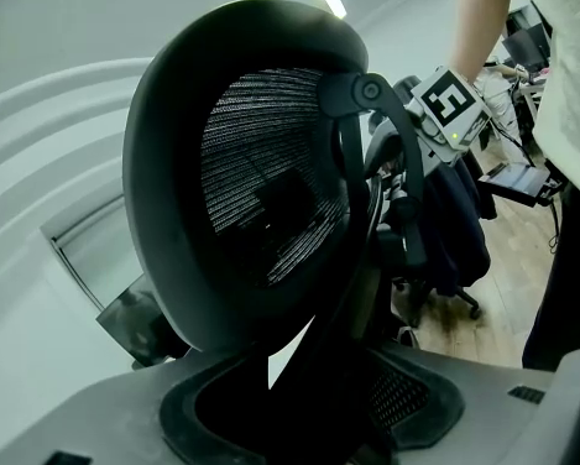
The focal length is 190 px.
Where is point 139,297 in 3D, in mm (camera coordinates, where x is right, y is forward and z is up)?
(-596, 605, -239)

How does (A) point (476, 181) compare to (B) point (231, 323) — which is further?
(A) point (476, 181)

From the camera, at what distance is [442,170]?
475mm

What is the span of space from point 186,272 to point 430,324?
4.174 feet

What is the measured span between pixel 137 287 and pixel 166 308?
776mm

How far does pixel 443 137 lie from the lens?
18.3 centimetres

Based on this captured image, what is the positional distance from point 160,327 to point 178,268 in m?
0.769

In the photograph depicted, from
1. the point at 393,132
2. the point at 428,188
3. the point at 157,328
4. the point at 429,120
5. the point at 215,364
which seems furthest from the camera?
the point at 157,328

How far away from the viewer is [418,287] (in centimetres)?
111.1

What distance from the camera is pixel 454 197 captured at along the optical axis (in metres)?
0.485

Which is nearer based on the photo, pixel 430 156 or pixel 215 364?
pixel 215 364

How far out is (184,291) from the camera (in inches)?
3.46

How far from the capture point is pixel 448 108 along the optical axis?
0.159 metres

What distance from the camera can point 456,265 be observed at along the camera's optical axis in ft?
1.800

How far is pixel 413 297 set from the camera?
1.087 metres

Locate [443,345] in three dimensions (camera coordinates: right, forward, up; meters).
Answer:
(0.813, 0.697, -0.595)

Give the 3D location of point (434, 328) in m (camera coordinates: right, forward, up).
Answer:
(0.833, 0.811, -0.546)

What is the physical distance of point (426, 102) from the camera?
0.175 meters

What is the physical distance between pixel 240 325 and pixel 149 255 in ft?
0.195

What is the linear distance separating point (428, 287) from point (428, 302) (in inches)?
5.19

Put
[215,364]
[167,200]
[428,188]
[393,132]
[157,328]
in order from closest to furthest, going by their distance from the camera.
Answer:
[215,364]
[167,200]
[393,132]
[428,188]
[157,328]

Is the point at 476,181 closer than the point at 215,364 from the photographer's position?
No
